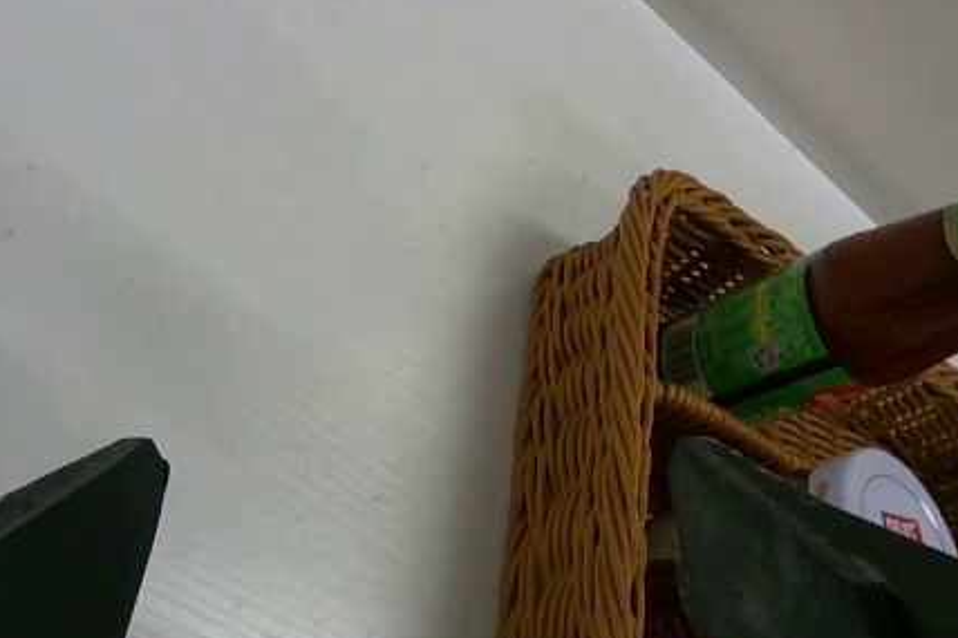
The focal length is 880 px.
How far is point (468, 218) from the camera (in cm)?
34.7
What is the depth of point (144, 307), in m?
0.25
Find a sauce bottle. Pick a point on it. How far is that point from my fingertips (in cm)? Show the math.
Where the fingertips would meet: at (412, 459), depth ≈ 14.9 cm
Sauce bottle: at (891, 298), depth ≈ 27.2 cm
Ahead = object depth - fingertip depth = 27.2 - 14.9 = 12.3 cm
Right of the fingertips ≈ 14.6 cm
Down from the fingertips ≈ -3.6 cm
Straight-line distance = sqrt(ahead^2 + right^2 + down^2) = sqrt(12.3^2 + 14.6^2 + (-3.6)^2) = 19.4 cm
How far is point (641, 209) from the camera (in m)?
0.31
